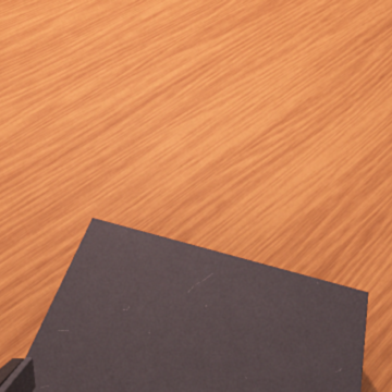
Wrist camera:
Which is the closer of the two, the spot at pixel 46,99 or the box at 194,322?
The box at 194,322
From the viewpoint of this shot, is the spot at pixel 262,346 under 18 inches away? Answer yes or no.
Yes
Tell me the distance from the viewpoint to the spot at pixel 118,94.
~16.3 inches
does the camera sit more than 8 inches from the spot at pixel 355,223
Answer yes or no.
Yes
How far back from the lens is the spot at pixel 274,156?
~14.8 inches
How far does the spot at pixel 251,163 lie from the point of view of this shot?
~14.6 inches
